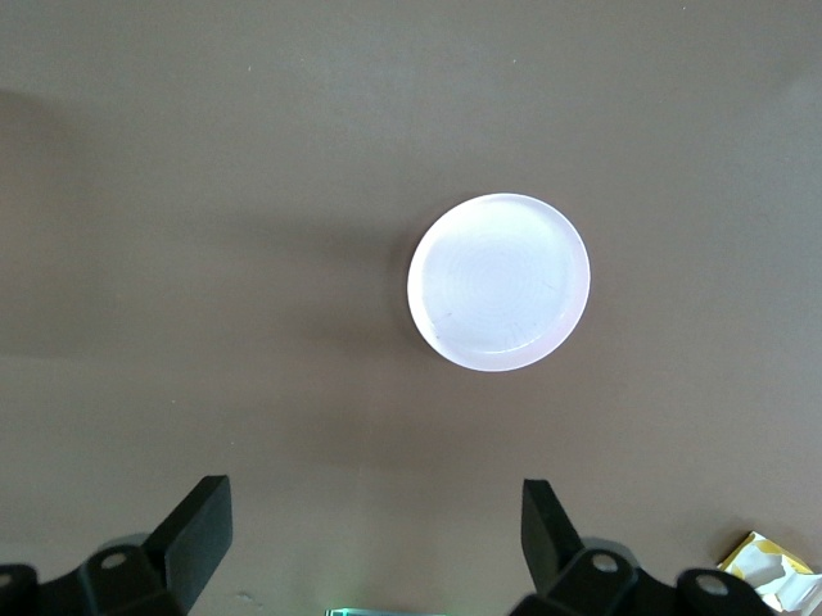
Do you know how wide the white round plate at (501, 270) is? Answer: 0.184 meters.
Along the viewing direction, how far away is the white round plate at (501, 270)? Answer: 0.506 meters.
